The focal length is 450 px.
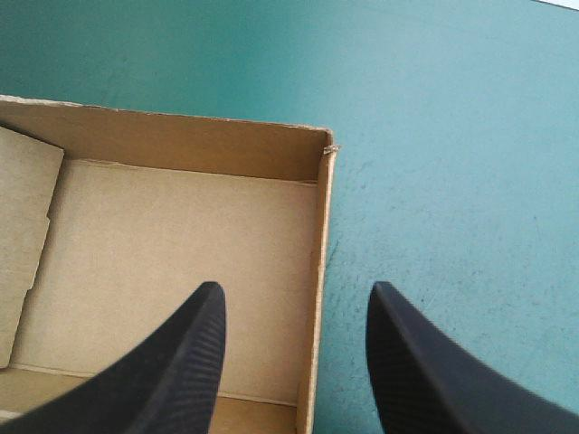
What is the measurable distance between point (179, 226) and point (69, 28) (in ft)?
0.78

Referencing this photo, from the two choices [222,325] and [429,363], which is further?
[222,325]

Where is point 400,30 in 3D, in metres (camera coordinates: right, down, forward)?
(0.107, -0.159, 0.430)

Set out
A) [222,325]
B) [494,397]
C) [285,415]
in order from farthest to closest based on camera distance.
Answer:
[285,415] → [222,325] → [494,397]

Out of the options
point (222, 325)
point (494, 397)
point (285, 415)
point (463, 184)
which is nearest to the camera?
point (494, 397)

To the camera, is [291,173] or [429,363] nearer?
[429,363]

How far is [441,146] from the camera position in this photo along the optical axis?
0.39 meters

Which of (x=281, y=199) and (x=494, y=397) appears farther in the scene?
(x=281, y=199)

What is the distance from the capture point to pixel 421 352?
0.274 ft

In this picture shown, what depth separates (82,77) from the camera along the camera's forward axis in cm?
42.8

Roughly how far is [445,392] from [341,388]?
295 millimetres

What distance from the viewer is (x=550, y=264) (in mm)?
361

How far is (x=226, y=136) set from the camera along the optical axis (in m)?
0.29

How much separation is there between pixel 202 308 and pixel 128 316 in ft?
0.95

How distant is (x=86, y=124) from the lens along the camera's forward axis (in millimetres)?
303

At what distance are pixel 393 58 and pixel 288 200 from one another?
0.17 metres

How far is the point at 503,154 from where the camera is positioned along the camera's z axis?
1.277ft

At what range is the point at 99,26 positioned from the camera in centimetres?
44.4

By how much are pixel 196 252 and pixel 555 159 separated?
0.32 meters

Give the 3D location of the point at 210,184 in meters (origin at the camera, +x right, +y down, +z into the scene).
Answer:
(-0.068, -0.010, 0.389)

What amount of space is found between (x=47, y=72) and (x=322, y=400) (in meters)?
0.39

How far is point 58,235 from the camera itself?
37.9cm

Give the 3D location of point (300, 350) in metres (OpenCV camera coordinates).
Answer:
(0.010, 0.120, 0.350)
